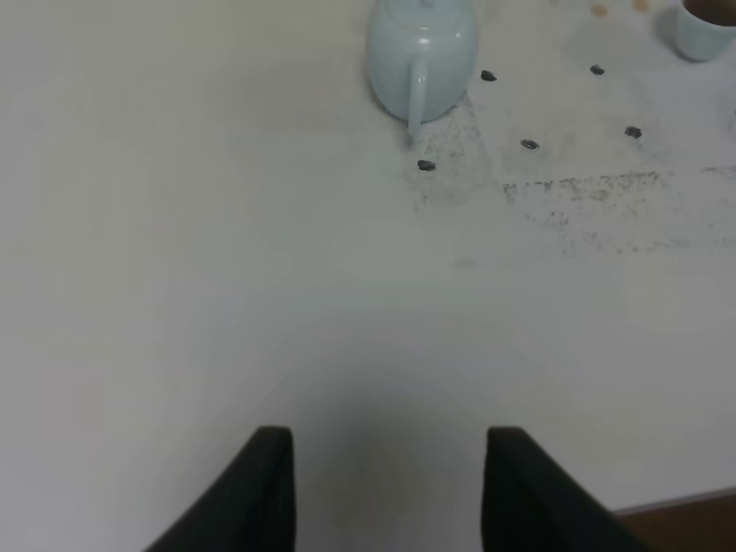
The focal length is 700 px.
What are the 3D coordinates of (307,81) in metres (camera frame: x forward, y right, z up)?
(0.477, -0.045, 0.136)

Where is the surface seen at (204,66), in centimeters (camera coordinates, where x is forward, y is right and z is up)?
(48.3, -11.7, 14.8)

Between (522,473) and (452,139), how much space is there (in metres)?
0.371

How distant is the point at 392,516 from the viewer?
32.3 cm

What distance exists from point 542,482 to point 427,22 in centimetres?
34.7

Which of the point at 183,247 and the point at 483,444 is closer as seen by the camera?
the point at 483,444

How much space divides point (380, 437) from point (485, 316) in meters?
0.090

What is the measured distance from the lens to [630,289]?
0.391 meters

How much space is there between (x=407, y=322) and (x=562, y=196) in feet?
0.431

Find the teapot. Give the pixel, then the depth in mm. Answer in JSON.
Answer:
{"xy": [422, 53], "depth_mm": 400}

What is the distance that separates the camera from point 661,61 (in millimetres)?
492

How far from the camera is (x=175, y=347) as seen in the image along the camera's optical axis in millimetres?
367

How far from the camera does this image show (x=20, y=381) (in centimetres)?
35.5

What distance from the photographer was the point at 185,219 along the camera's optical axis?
413 millimetres

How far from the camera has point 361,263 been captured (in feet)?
1.304

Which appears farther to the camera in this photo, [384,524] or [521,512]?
[384,524]

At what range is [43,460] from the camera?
1.093 feet

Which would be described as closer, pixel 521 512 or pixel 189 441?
pixel 521 512
